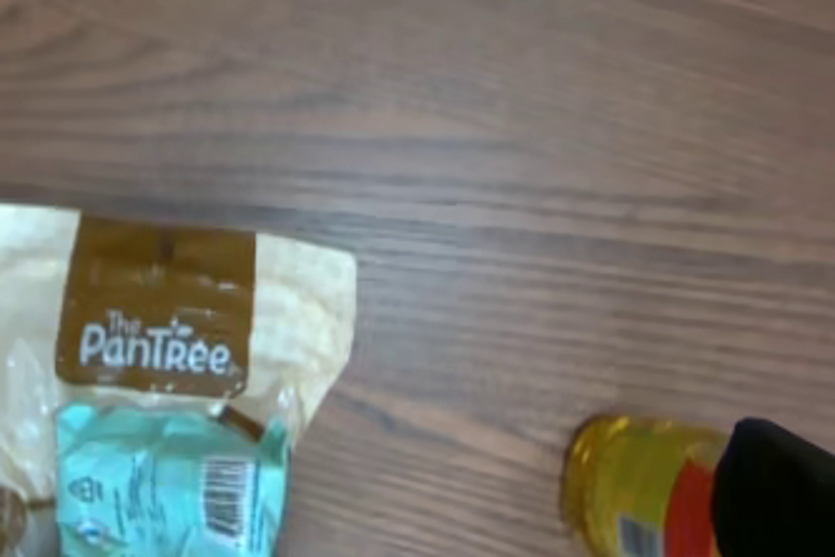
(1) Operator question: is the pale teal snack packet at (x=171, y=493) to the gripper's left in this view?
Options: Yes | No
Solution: Yes
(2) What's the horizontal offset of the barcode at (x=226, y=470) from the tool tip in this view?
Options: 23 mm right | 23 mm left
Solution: 23 mm left
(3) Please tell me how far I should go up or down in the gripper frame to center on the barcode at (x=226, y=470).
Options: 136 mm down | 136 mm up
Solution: 136 mm down
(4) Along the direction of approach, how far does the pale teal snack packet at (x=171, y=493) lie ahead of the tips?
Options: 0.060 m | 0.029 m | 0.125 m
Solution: 0.125 m
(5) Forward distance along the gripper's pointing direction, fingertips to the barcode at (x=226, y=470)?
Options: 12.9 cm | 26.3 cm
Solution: 12.9 cm
